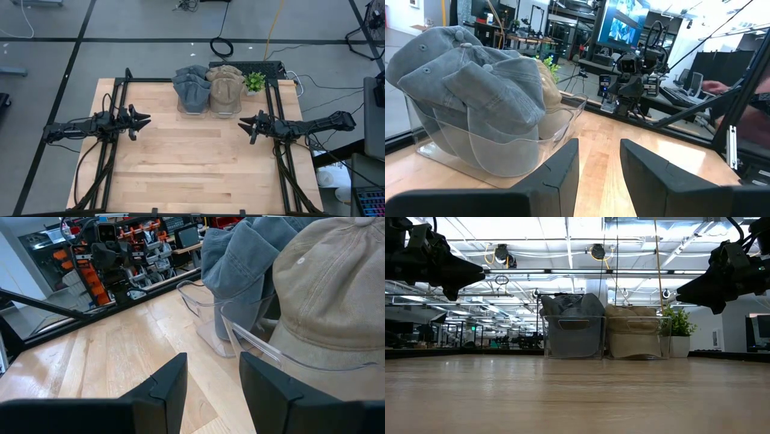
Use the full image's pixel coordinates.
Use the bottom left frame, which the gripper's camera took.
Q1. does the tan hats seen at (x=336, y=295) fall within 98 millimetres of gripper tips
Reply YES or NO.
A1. NO

